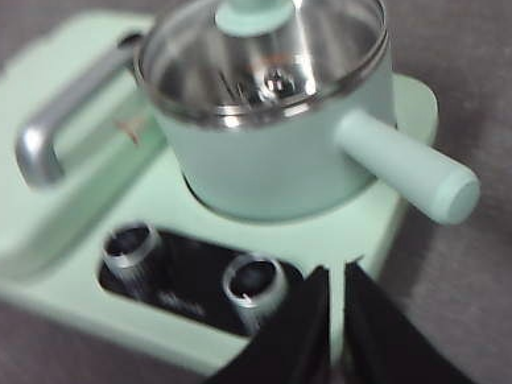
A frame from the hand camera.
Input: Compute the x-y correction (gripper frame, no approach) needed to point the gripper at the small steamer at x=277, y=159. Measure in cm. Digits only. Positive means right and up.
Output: [-3.2, -5.9]
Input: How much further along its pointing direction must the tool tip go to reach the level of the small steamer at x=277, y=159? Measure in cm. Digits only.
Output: 20.6
